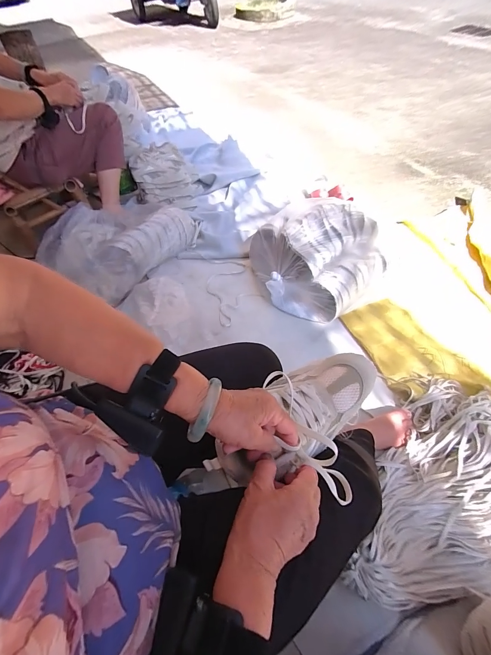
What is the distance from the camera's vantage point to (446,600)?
559 mm

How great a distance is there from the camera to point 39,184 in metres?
1.035

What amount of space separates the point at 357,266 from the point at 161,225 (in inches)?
27.52

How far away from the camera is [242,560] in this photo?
9.62 inches

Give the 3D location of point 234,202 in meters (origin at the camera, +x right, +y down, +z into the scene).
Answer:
(-0.050, -0.567, 1.348)

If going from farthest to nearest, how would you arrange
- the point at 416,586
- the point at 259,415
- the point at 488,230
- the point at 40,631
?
the point at 488,230 → the point at 416,586 → the point at 259,415 → the point at 40,631

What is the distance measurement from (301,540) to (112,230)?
3.779 feet

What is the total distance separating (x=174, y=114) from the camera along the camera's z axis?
1.992m

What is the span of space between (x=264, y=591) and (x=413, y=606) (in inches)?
21.27

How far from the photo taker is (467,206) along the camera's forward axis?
1.344m

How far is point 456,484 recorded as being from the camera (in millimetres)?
637

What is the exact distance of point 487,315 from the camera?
100.4 cm

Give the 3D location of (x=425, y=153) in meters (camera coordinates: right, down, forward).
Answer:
(1.043, -1.003, 1.724)

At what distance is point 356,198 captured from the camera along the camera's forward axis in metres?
1.428

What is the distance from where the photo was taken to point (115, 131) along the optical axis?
3.663ft

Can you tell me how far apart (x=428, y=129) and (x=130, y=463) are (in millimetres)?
2520

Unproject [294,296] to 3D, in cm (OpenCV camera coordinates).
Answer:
(16.1, -10.1, 97.7)

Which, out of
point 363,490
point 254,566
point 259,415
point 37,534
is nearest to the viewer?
point 37,534

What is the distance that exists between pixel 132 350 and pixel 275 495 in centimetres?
19.0

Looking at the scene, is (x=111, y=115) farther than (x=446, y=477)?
Yes

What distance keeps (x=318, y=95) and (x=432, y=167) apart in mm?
1132

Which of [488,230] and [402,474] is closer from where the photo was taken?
[402,474]

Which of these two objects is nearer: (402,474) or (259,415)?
(259,415)
